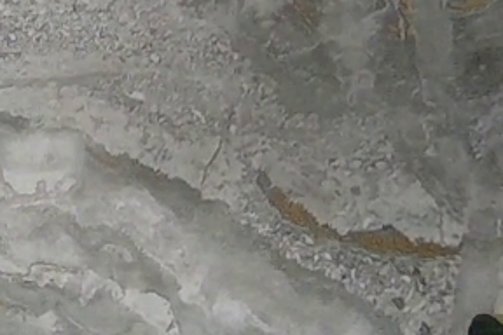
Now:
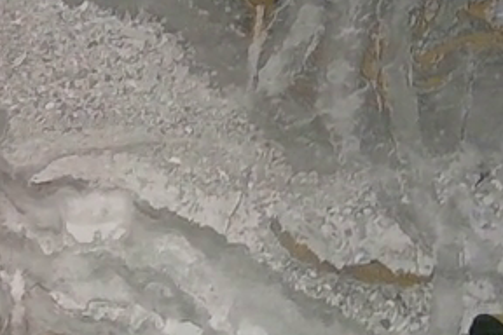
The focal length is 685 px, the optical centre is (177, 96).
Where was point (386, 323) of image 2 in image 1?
[400, 302]
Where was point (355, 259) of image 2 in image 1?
[363, 223]
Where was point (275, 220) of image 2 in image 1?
[262, 173]
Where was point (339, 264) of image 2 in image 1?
[343, 229]
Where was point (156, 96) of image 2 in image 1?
[114, 15]
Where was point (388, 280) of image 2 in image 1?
[404, 250]
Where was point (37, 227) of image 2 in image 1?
out of view
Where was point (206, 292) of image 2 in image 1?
[175, 258]
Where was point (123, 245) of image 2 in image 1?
[72, 198]
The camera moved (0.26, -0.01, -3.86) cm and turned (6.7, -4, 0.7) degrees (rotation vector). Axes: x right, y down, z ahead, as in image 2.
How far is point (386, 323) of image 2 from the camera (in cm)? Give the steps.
Match in image 1: (400, 302)
Lens distortion: small
Corrected for the turn = (400, 302) rotated by (-6.7, 4, -0.7) degrees = (469, 397)
Parallax in x = 469 - 386 = 83 px
Pixels from centre = 469 - 177 = 292 px
Depth = (focal length × move right - pixels from centre × move ahead) / parallax = (685 × 0.26 - 292 × (-3.86)) / 83 = (178.1 - (-1127.12)) / 83 = 1305.22 / 83 = 15.7 cm
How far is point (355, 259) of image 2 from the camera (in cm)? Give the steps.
Match in image 1: (363, 223)
Lens distortion: small
Corrected for the turn = (363, 223) rotated by (-6.7, 4, -0.7) degrees = (424, 309)
Parallax in x = 424 - 355 = 69 px
Pixels from centre = 424 - 177 = 247 px
Depth = (focal length × move right - pixels from centre × move ahead) / parallax = (685 × 0.26 - 247 × (-3.86)) / 69 = (178.1 - (-953.42)) / 69 = 1131.52 / 69 = 16.4 cm
